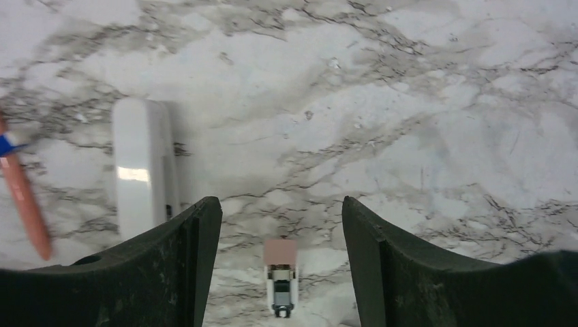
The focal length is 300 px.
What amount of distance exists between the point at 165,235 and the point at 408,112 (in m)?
0.213

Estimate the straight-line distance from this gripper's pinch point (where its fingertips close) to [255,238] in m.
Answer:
0.120

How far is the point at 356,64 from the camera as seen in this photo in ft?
0.774

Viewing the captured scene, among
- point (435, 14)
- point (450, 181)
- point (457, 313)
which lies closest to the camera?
point (457, 313)

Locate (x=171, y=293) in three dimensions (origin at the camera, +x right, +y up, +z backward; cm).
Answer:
(-3.6, -3.9, -8.9)

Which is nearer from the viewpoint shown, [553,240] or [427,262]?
[427,262]

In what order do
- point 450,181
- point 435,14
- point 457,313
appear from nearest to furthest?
1. point 457,313
2. point 435,14
3. point 450,181

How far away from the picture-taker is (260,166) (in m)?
0.248

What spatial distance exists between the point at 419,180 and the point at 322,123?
9.7cm

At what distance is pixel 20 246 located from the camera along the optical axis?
255mm

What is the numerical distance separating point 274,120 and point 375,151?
0.288 feet

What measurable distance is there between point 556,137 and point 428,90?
0.392ft

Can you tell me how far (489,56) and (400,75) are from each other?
7.4 centimetres

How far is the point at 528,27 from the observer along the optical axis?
234 millimetres

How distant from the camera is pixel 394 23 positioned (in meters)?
0.232

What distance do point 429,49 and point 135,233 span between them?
26.1 cm

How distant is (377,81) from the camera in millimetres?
238

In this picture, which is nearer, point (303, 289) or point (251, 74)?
point (251, 74)

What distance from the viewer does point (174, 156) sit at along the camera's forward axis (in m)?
0.239

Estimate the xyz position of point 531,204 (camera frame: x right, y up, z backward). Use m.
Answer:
(0.212, -0.034, -0.257)

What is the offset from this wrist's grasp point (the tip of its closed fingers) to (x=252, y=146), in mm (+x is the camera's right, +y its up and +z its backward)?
(-26, 35, -96)

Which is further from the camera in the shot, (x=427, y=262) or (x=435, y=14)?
(x=435, y=14)

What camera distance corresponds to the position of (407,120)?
0.244m

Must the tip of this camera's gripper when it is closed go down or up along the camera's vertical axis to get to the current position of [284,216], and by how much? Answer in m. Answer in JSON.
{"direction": "down", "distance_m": 0.025}

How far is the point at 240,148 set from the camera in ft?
0.804

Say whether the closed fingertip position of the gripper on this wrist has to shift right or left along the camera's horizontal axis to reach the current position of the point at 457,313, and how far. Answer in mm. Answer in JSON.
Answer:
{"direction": "right", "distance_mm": 35}

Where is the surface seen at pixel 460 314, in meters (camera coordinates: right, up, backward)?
(0.030, -0.026, -0.051)
